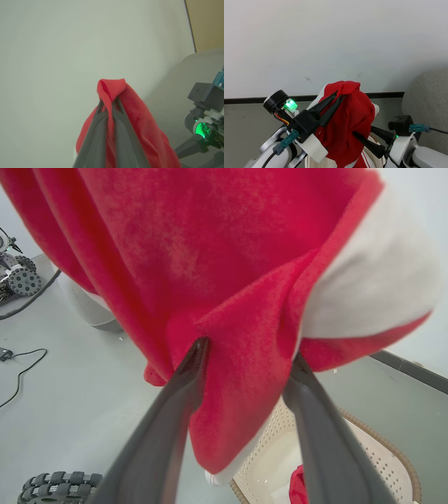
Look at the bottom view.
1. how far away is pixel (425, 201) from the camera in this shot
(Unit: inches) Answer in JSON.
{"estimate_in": 14.7}
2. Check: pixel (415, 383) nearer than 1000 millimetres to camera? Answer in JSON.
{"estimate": true}
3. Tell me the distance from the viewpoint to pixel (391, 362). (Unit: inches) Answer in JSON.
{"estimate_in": 23.7}
